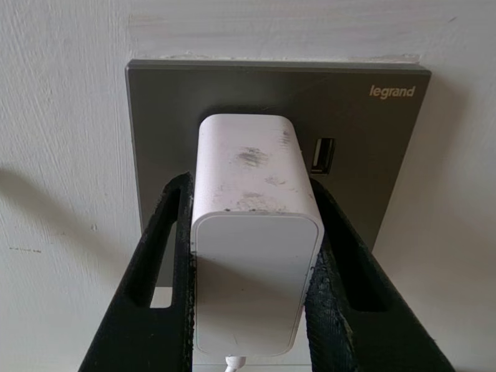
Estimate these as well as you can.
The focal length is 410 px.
### The white adapter, length end to end? A rough figure will do.
0.07 m.

### In this image, is the white adapter narrower than 0.01 m?
No.

### From the camera's point of view, which is nearer: the dark grey wall socket or the white adapter?
The white adapter.

